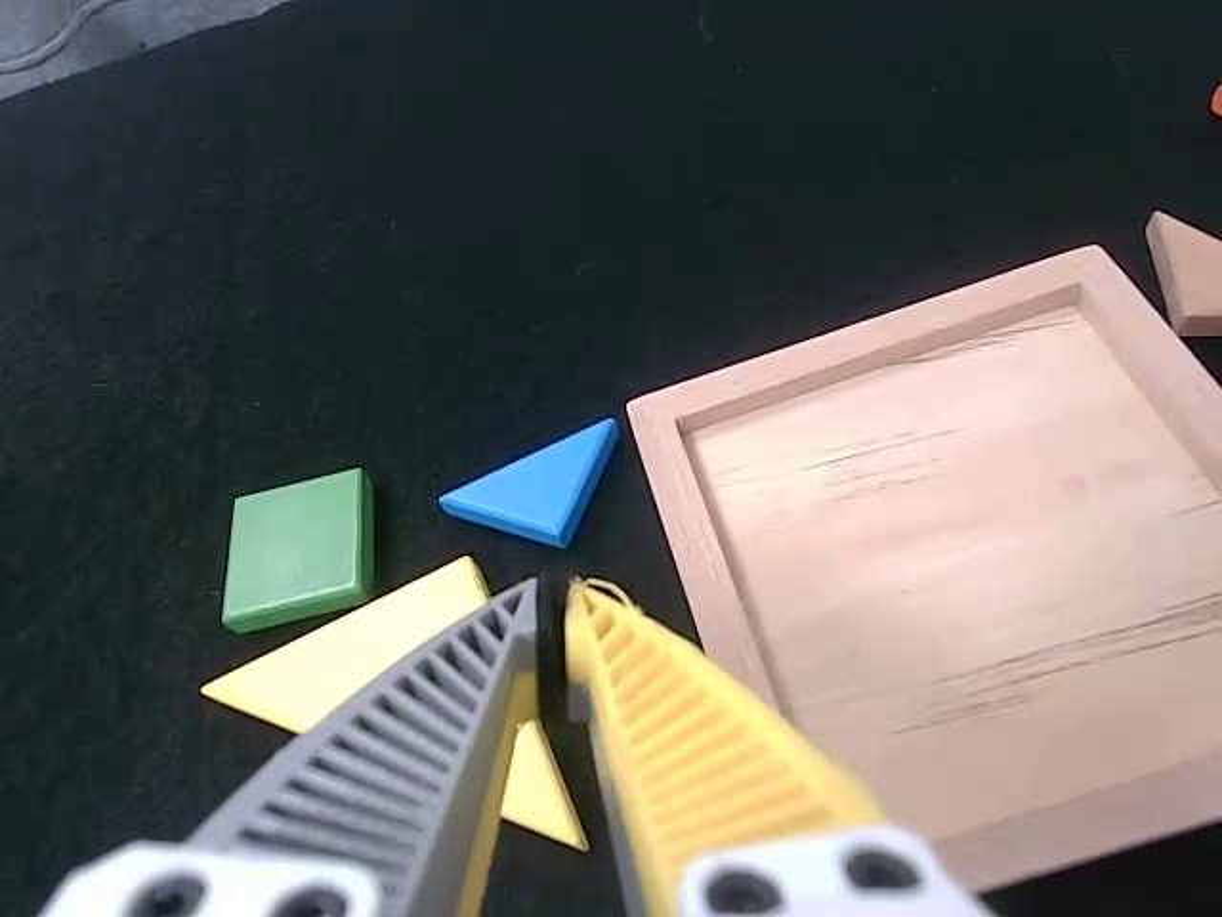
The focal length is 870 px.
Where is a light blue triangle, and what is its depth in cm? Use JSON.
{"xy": [539, 490], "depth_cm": 20.1}
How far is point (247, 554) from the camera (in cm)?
20.6
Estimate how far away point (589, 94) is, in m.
0.284
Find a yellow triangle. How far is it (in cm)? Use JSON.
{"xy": [354, 660], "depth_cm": 18.6}
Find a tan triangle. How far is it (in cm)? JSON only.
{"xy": [1194, 274], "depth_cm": 18.8}
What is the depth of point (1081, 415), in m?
0.187
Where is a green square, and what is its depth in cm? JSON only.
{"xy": [298, 547], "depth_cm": 20.4}
